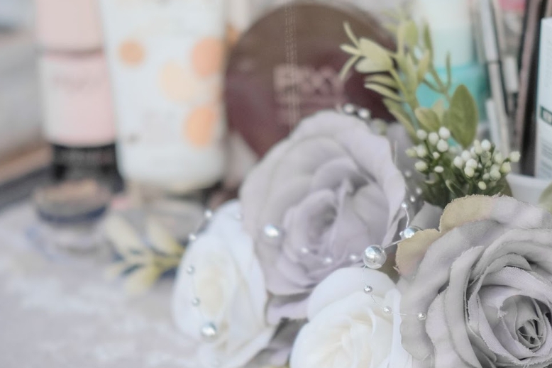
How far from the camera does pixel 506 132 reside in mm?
400

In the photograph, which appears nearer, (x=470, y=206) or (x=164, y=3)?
(x=470, y=206)

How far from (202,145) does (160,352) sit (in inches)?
5.8

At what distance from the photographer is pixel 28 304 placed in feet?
1.63

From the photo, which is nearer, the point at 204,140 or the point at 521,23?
the point at 521,23

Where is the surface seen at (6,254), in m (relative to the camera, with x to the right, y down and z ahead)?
(-0.19, 0.05, 0.56)

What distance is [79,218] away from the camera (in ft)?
1.80

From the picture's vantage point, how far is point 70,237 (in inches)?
21.8

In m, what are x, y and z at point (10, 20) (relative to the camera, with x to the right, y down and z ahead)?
(-0.25, -0.16, 0.77)

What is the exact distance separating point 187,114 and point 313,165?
155mm

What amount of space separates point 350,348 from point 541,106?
147mm

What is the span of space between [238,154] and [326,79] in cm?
11

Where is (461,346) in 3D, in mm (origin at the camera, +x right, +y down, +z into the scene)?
(72, 63, 300)

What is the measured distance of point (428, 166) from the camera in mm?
362

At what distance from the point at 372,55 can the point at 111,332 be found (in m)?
0.22

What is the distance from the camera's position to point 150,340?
0.45 meters

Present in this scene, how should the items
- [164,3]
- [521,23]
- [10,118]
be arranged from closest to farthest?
[521,23] < [164,3] < [10,118]

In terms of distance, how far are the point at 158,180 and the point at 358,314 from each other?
9.4 inches

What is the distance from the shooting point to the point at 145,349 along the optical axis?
0.44 metres

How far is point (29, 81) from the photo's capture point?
2.47ft

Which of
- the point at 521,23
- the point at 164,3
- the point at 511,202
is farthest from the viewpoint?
the point at 164,3

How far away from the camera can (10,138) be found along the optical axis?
727mm

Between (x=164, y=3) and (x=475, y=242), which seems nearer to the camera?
(x=475, y=242)
